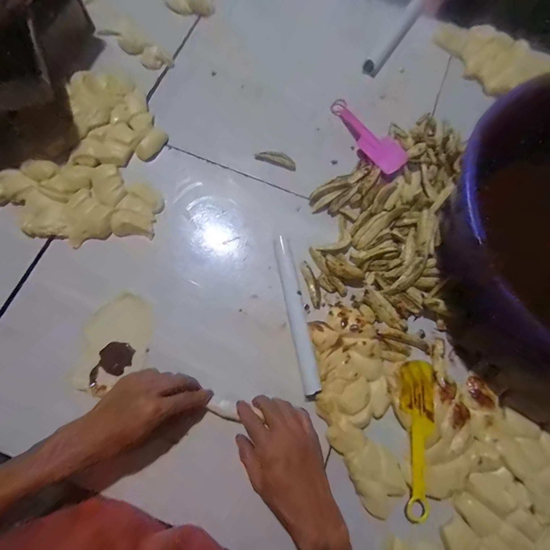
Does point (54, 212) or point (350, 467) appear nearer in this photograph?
point (350, 467)

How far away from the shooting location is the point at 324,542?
11.05 inches

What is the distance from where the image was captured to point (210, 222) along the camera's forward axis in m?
0.470

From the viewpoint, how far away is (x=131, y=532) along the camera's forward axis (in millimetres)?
323

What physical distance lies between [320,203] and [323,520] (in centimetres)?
41.7

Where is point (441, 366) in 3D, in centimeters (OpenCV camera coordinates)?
(24.4, 13.4, 42.0)

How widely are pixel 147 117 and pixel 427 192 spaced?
497 millimetres

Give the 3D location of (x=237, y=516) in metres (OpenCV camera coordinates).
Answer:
(-0.050, 0.322, 0.383)

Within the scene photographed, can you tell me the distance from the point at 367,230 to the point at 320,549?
404mm

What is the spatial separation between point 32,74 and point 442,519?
82.0 centimetres

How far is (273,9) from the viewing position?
52.2 cm

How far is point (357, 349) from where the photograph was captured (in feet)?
1.337

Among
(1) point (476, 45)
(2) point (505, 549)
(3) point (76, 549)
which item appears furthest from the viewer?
(1) point (476, 45)

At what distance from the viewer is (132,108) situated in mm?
511

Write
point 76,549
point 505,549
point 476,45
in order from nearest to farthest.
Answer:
point 76,549 → point 505,549 → point 476,45

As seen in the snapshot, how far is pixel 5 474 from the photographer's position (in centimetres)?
28.2

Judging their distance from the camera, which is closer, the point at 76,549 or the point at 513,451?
the point at 76,549

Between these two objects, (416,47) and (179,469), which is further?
(416,47)

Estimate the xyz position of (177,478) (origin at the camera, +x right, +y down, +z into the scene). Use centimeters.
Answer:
(-13.5, 28.2, 39.7)

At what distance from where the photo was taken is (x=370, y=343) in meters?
0.411

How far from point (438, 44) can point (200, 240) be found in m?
0.617

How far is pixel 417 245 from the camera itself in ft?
1.482

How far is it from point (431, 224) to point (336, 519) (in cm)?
40.4
